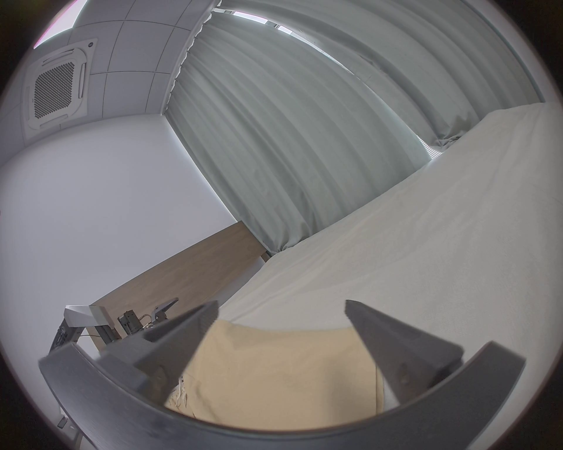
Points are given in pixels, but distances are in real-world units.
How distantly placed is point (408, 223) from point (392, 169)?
1.936 feet

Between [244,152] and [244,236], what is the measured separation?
745 millimetres

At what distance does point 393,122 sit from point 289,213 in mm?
917

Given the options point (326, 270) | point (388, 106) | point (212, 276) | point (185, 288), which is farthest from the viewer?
point (212, 276)

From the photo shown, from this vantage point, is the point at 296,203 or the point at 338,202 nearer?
the point at 338,202

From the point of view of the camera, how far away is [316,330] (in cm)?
24.3

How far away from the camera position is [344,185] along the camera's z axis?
902mm

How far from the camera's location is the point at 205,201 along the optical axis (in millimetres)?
1431

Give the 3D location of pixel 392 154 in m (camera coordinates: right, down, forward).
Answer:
(0.621, -0.398, 0.688)

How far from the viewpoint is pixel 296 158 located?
3.234 ft

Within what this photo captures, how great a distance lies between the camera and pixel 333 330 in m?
0.214

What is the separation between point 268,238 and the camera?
4.600 feet

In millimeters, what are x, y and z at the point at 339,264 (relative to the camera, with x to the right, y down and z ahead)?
(172, 114, 425)

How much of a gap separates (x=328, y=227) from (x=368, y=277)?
2.440 feet

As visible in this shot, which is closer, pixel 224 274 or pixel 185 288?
pixel 185 288

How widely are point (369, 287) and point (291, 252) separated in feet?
2.694

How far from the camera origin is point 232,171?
1.310m

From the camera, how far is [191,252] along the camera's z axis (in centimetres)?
103.1

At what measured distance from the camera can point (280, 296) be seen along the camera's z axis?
1.629 ft

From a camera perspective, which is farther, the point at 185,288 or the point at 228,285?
the point at 228,285

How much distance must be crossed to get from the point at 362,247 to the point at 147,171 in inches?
72.24

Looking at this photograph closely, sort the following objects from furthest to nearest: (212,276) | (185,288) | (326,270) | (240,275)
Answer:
(240,275)
(212,276)
(185,288)
(326,270)

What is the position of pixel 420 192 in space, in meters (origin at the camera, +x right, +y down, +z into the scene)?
(0.477, -0.114, 0.402)
